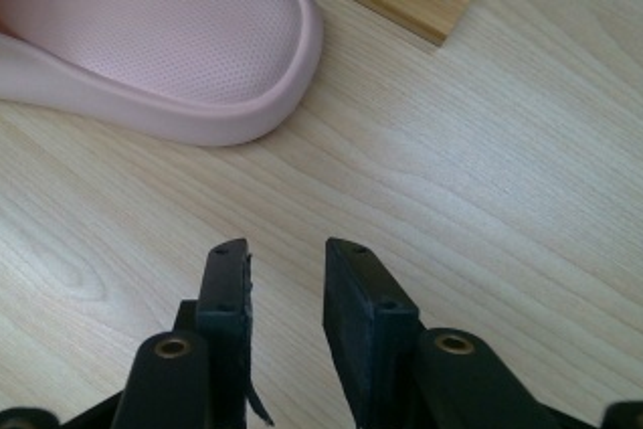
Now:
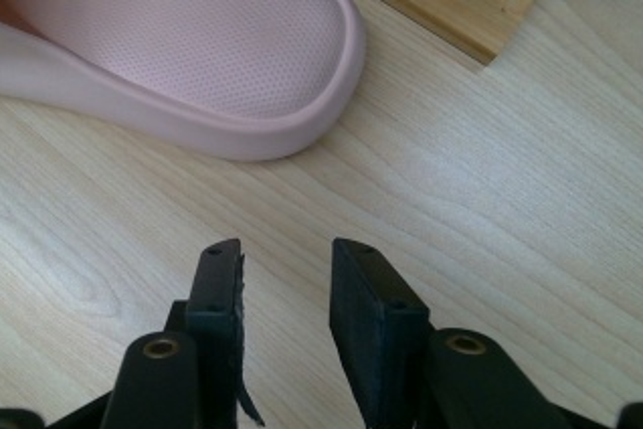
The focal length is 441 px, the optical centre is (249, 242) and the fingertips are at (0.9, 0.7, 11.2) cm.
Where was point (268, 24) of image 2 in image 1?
[228, 16]
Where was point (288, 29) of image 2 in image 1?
[247, 19]
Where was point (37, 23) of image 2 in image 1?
[14, 25]
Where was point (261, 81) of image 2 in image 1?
[225, 69]
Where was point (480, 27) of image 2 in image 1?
[429, 10]
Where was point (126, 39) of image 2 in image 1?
[98, 37]
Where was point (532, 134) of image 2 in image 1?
[486, 108]
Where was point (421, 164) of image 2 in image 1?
[383, 141]
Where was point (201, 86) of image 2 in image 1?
[169, 76]
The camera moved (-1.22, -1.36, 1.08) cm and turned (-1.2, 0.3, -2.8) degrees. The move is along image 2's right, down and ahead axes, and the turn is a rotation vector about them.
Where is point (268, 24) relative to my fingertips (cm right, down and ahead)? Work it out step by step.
Match in image 1: (228, 16)
Lens distortion: small
Without the rotation = (228, 16) rotated by (1.2, -0.3, 2.8) degrees = (237, 3)
Shift in x = 237 - 268 = -31 px
Pixels from centre = 237 - 249 = -12 px
Depth = (focal length * move right - pixels from centre * move ahead) / shift = (441 * (-1.22) - (-12) * 1.08) / (-31) = (-538.02 - (-12.96)) / (-31) = -525.06 / (-31) = 16.9 cm
Right of the camera = (x - centre x) * depth / focal length = (268 - 249) * 16.9 / 441 = 0.7 cm
Down from the camera = (y - centre y) * depth / focal length = (24 - 242) * 16.9 / 441 = -8.4 cm
From the fingertips = (right, down, depth) - fingertips = (0.7, -8.4, 16.9) - (0.9, 0.7, 11.2) = (-0.2, -9.1, 5.7) cm
Is that point where the fingertips would close? no
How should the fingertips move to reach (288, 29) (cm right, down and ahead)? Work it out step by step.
Match in image 1: (247, 19)
Lens distortion: small
Without the rotation = (247, 19) rotated by (1.2, -0.3, 2.8) degrees = (256, 7)
Shift in x = 256 - 288 = -32 px
Pixels from centre = 256 - 249 = 7 px
Depth = (focal length * move right - pixels from centre * move ahead) / shift = (441 * (-1.22) - 7 * 1.08) / (-32) = (-538.02 - 7.56) / (-32) = -545.58 / (-32) = 17.0 cm
Right of the camera = (x - centre x) * depth / focal length = (288 - 249) * 17.0 / 441 = 1.5 cm
Down from the camera = (y - centre y) * depth / focal length = (29 - 242) * 17.0 / 441 = -8.2 cm
From the fingertips = (right, down, depth) - fingertips = (1.5, -8.2, 17.0) - (0.9, 0.7, 11.2) = (0.6, -8.9, 5.8) cm
Is that point where the fingertips would close? no
